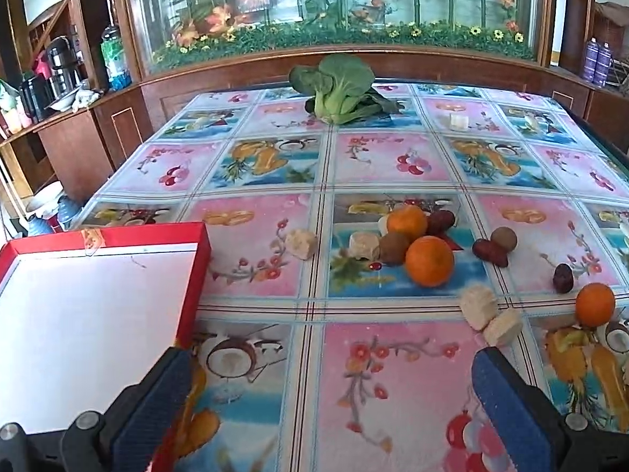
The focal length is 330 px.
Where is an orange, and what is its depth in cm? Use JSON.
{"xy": [429, 263], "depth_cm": 21.5}
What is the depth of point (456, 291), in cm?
22.6
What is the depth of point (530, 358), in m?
0.180
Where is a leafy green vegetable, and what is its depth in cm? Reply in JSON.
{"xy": [341, 83], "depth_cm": 40.9}
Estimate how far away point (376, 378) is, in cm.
18.3
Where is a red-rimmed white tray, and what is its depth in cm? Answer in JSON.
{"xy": [70, 316], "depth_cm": 20.7}
